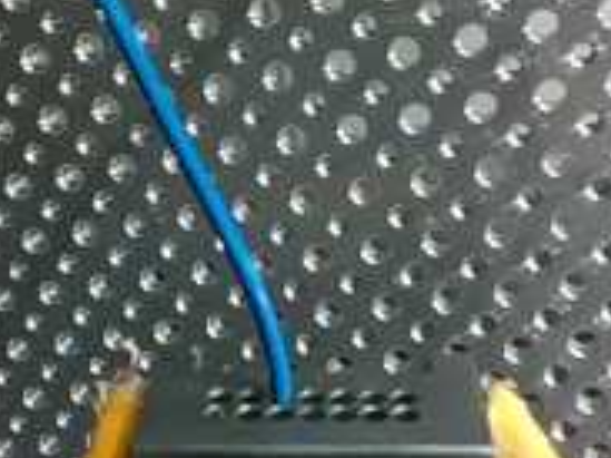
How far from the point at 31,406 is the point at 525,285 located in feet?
0.622

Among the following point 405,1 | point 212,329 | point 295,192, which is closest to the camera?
point 405,1

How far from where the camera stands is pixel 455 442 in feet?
0.370

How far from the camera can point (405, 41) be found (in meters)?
0.305

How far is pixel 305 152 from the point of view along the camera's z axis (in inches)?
12.64

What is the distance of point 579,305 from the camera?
316 millimetres

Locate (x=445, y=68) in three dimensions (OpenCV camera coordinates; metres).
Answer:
(0.042, -0.048, 0.304)

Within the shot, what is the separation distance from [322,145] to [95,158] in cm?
7.8

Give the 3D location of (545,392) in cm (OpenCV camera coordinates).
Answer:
(7.9, 5.3, 32.7)

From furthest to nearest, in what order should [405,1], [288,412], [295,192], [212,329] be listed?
[212,329] > [295,192] > [405,1] > [288,412]

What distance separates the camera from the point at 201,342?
35.1cm

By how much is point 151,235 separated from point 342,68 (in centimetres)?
8.7

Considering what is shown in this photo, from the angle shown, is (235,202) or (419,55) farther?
(235,202)

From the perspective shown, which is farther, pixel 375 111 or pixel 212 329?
pixel 212 329

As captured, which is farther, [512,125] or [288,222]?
[288,222]

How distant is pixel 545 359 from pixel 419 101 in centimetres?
9.3

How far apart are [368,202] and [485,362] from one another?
0.066 metres

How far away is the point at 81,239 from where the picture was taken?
1.149 feet

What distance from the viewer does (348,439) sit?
0.371 ft

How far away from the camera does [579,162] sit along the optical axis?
0.303 metres

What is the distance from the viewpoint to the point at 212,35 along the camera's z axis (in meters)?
0.317

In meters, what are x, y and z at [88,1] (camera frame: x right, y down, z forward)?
(-0.069, -0.072, 0.322)

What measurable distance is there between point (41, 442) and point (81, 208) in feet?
0.325
